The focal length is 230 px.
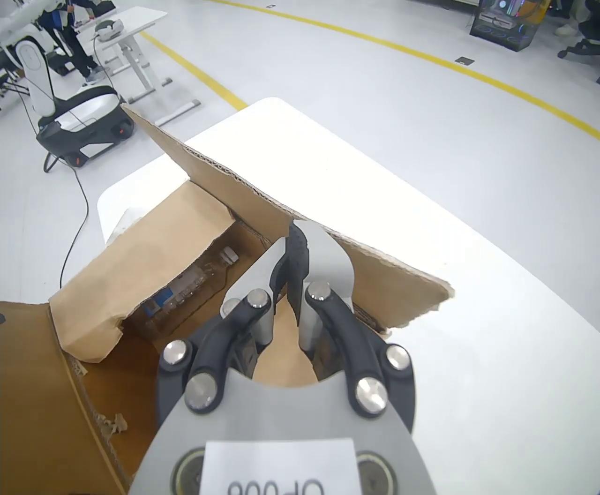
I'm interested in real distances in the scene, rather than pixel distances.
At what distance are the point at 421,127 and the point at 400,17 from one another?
6.066 feet

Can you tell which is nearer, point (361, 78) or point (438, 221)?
point (438, 221)

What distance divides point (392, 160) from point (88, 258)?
1843mm

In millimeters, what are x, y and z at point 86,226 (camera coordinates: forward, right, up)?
(1367, -1302, 85)

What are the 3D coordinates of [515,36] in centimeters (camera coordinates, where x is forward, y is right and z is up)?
(159.4, 188.1, 171.3)

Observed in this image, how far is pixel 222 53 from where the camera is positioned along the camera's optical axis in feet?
7.587

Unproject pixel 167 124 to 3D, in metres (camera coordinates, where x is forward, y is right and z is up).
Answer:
(1.785, -1.020, 0.934)

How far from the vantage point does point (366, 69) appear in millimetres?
1770

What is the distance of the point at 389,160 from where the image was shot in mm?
1292

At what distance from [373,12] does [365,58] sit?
3.669ft

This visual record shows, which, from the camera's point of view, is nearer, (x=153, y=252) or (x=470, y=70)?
(x=153, y=252)

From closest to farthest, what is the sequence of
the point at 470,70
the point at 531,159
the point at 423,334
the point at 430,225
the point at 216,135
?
the point at 423,334 → the point at 430,225 → the point at 216,135 → the point at 531,159 → the point at 470,70

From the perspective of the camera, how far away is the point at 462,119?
1355 millimetres

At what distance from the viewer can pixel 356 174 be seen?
0.466 m

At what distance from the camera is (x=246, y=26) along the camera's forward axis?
259.4cm

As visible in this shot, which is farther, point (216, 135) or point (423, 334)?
point (216, 135)

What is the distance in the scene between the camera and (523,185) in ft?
3.549

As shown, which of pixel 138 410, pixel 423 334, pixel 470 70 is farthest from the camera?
pixel 470 70

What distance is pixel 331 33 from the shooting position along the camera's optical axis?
2186 mm

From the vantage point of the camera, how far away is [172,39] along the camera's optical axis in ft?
9.195

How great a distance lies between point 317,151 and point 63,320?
51.4 centimetres

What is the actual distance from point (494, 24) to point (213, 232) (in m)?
2.970

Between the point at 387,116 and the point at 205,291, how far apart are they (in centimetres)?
162.2
